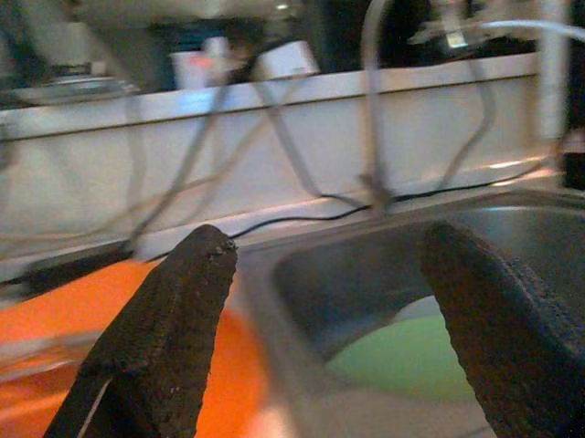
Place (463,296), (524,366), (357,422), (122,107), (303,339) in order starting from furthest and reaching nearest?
(122,107)
(303,339)
(357,422)
(463,296)
(524,366)

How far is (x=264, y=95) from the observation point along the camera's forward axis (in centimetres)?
56.5

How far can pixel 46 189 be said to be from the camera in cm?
53.4

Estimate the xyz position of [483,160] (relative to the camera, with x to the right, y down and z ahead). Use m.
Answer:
(0.377, -0.119, 0.729)

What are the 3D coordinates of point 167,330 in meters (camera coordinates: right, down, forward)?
(-0.022, 0.019, 0.064)

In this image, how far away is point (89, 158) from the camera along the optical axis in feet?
1.765

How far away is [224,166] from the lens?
0.581m

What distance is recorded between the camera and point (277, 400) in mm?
246

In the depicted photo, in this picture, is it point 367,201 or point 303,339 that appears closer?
point 303,339

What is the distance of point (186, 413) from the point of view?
2.79 inches

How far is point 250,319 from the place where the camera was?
36.4 centimetres

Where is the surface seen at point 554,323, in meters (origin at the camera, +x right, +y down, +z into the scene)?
(0.043, 0.017, 0.060)

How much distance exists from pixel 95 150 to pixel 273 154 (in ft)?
0.871

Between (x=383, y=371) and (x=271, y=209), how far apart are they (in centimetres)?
31.0

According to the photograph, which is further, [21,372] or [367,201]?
[367,201]

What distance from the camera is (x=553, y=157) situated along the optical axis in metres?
0.670

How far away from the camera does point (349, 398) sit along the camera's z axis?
24.2cm

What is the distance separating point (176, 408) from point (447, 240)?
7.0 centimetres

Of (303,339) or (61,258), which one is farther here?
(61,258)

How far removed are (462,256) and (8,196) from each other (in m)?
0.628

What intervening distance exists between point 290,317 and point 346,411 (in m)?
0.140

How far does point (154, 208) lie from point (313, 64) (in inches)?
12.85

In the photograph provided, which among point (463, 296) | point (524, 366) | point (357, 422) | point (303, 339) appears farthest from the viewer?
point (303, 339)
